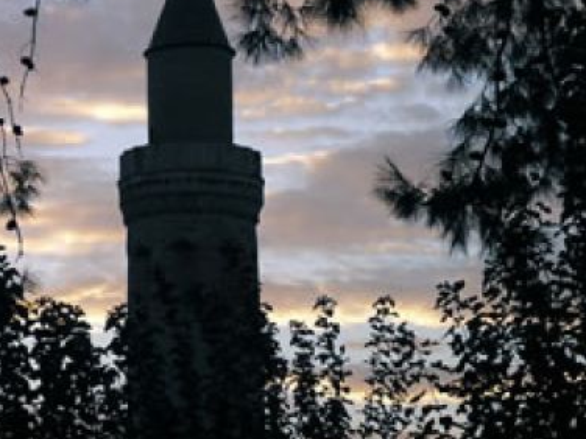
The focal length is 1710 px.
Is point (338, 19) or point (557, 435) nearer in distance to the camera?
point (338, 19)

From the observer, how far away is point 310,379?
17597 millimetres

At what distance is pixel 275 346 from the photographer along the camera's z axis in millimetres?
18294

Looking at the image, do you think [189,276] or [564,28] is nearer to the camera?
[564,28]

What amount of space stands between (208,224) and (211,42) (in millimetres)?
4307

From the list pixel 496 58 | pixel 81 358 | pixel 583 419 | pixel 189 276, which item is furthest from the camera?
pixel 189 276

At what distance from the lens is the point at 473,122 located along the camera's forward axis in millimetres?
8780

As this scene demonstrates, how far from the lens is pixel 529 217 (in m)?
12.7

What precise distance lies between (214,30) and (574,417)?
26650 mm

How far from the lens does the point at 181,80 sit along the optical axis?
127ft

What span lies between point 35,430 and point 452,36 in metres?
7.56

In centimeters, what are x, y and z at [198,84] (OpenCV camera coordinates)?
(-214, -306, 3871)

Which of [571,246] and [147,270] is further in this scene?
[147,270]

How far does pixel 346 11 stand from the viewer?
365 inches

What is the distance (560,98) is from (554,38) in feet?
1.16

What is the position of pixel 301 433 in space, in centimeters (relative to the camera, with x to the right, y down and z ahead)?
(8, 213, 1701)

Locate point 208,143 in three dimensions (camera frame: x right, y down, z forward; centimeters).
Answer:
(-192, -171, 3854)

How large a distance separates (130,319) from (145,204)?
22494mm

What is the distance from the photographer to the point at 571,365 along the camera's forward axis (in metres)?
12.9

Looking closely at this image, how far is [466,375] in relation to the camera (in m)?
13.8

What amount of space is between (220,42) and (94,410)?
868 inches

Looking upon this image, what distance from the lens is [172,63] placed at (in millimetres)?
38577

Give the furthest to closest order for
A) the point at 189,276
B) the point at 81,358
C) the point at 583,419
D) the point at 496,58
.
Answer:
the point at 189,276, the point at 81,358, the point at 583,419, the point at 496,58
